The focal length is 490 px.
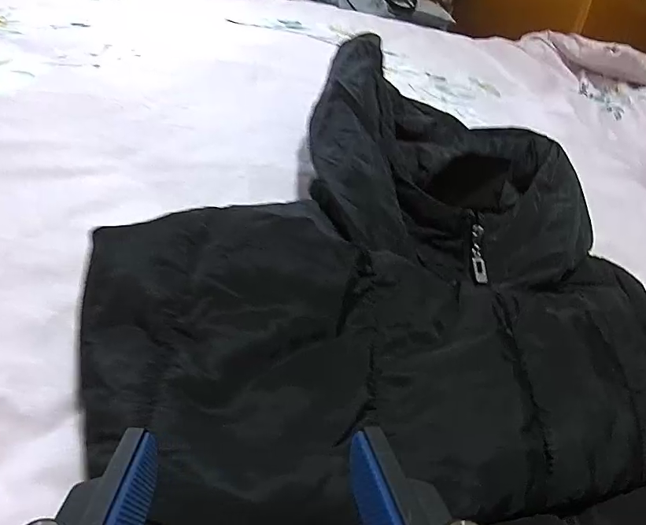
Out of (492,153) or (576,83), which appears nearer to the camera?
(492,153)

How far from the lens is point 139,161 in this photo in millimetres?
351

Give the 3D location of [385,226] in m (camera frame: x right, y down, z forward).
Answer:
(0.041, -0.024, 0.315)

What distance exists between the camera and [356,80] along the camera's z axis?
388 millimetres

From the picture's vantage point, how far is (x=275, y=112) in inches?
18.65

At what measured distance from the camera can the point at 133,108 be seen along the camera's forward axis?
1.344 ft

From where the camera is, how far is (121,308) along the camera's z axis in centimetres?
20.0

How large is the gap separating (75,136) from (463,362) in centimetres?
33.5

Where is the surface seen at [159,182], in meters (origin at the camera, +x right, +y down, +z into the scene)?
(-0.118, -0.061, 0.339)

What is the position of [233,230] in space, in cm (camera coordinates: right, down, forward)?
(-4.3, -1.6, 23.1)

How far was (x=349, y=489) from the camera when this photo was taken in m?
0.17

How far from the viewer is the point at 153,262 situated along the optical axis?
0.21 metres

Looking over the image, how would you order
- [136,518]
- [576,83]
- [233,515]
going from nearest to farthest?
[136,518] → [233,515] → [576,83]

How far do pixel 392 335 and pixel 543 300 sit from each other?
0.14 m

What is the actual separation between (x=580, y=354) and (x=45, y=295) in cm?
31.0

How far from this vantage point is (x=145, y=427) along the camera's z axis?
0.547ft

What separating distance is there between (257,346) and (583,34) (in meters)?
1.46

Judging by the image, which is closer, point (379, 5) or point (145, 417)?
point (145, 417)

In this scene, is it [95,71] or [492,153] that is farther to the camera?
[95,71]

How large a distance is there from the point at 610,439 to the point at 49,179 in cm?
39.8

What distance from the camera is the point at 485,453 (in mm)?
193

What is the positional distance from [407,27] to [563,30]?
1.988 feet

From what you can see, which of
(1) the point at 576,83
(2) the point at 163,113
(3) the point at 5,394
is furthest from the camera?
(1) the point at 576,83
